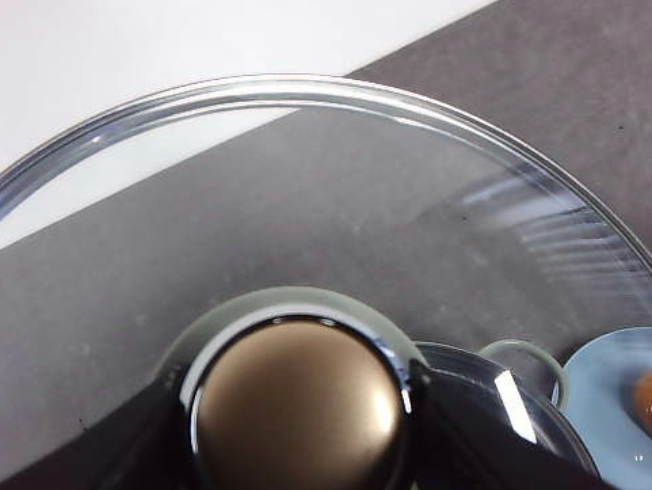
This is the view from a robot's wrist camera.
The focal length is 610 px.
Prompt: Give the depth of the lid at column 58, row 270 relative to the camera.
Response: I'd estimate 720 mm.

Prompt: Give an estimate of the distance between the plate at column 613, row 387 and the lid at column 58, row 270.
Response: Close to 603 mm.

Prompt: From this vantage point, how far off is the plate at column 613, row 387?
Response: It's about 565 mm away.

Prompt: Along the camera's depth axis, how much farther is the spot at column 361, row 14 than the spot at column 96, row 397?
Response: Around 188 mm deeper.

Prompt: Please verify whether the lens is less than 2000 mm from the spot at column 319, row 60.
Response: yes

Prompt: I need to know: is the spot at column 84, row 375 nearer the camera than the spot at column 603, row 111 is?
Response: yes

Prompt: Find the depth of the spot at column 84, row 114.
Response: Its depth is about 696 mm.

